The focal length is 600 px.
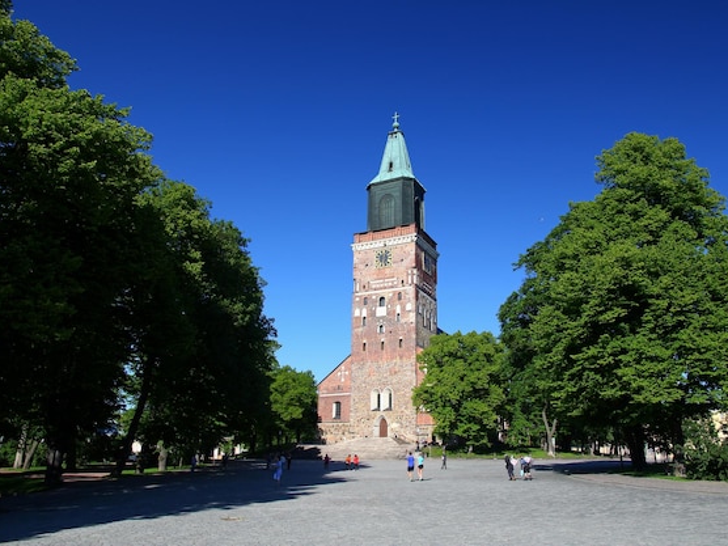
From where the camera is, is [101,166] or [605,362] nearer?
[101,166]

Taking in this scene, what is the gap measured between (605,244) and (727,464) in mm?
9918

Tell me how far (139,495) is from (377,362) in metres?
45.2

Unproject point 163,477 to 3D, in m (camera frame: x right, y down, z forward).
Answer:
(-10.44, 10.62, 31.37)

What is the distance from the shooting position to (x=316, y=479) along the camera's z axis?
30.0 m

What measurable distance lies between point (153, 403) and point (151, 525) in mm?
22955

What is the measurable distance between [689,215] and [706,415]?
9.10 meters

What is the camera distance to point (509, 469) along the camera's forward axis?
88.3ft

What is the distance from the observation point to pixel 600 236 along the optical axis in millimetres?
26701

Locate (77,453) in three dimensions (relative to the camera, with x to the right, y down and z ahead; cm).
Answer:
(-2051, 1296, 4341)

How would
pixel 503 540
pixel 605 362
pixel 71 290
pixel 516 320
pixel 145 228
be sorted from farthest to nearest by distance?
pixel 516 320 > pixel 605 362 > pixel 145 228 > pixel 71 290 > pixel 503 540

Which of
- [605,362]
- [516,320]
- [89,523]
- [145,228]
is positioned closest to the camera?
[89,523]

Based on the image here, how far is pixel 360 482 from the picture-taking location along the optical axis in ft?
90.5

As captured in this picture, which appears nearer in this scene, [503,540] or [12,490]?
[503,540]

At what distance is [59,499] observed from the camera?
20015mm

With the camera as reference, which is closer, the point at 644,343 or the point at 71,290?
the point at 71,290

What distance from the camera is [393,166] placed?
67947 millimetres

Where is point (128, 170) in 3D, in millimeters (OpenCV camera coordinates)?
(-8405, -3654, 21624)

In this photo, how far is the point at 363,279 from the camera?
68077mm

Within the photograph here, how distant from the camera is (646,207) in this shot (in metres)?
26.6

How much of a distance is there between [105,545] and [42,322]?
23.3ft

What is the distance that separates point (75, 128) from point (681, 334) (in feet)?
73.6

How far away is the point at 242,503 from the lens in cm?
1864
